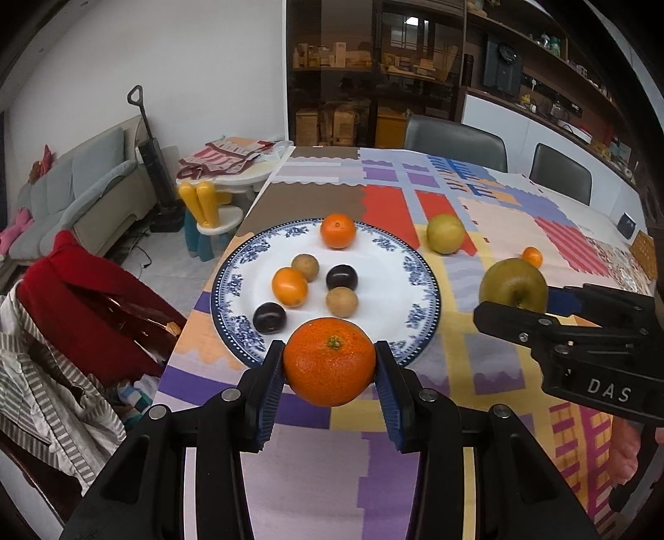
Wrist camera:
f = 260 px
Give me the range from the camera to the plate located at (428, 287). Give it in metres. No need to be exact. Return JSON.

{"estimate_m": 0.24}

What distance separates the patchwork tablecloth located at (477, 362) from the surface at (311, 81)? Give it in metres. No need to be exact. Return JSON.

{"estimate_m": 1.37}

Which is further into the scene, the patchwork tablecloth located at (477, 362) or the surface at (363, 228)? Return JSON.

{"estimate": "surface at (363, 228)"}

